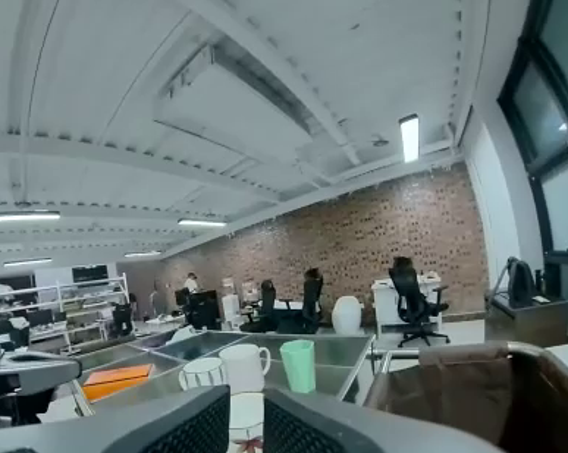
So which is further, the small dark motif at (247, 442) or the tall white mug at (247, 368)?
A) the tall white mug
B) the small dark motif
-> A
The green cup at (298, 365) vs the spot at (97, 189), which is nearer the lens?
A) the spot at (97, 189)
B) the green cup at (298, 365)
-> B
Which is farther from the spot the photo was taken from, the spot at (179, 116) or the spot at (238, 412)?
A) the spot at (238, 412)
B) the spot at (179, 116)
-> B
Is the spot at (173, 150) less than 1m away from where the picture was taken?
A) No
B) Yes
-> A
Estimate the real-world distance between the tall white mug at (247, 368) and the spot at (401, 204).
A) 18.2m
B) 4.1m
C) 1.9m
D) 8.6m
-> B
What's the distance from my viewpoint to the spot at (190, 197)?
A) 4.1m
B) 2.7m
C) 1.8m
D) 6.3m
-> A
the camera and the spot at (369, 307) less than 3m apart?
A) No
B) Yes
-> A
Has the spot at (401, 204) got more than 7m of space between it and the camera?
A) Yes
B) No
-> B
